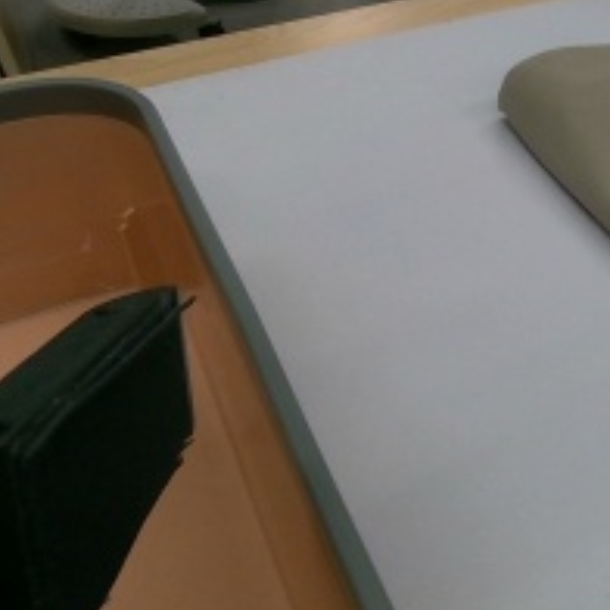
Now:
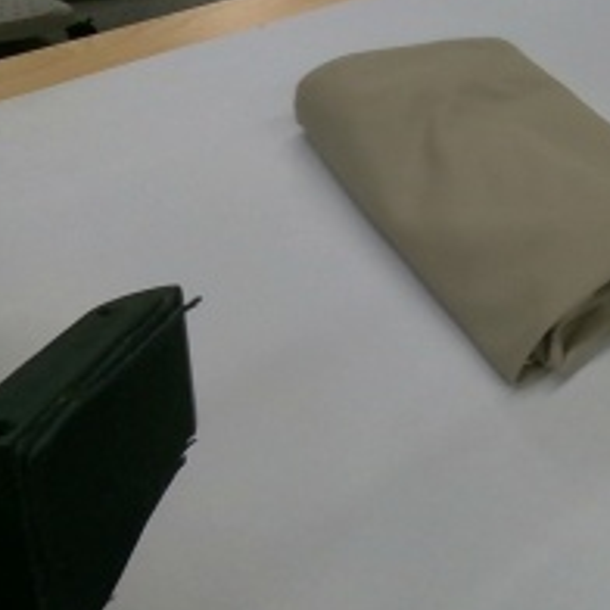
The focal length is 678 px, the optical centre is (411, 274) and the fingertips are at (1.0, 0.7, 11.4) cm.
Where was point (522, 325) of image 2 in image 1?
out of view
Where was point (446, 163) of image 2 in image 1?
out of view
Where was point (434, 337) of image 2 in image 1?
out of view
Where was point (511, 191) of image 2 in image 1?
out of view
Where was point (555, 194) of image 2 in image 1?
out of view
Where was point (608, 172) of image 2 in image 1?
out of view
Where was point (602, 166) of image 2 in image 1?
out of view
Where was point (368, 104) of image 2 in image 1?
[581, 94]
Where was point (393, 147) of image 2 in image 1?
[607, 135]
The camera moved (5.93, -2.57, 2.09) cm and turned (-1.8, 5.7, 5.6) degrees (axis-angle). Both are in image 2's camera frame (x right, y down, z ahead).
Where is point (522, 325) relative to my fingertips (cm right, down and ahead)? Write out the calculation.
Match in image 1: out of view, so can't triangulate
Depth: about 23.6 cm
Right of the camera = (x - centre x) * depth / focal length = (522 - 411) * 23.6 / 678 = 3.9 cm
Down from the camera = (y - centre y) * depth / focal length = (325 - 274) * 23.6 / 678 = 1.8 cm
Offset = (right, down, depth) - fingertips = (3.9, 1.8, 23.6) - (1.0, 0.7, 11.4) = (2.9, 1.1, 12.2) cm
Between the fingers? no
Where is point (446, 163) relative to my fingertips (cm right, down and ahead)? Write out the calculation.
Match in image 1: out of view, so can't triangulate
Depth: about 28.4 cm
Right of the camera = (x - centre x) * depth / focal length = (446 - 411) * 28.4 / 678 = 1.5 cm
Down from the camera = (y - centre y) * depth / focal length = (163 - 274) * 28.4 / 678 = -4.6 cm
Offset = (right, down, depth) - fingertips = (1.5, -4.6, 28.4) - (1.0, 0.7, 11.4) = (0.5, -5.3, 17.0) cm
Between the fingers? no
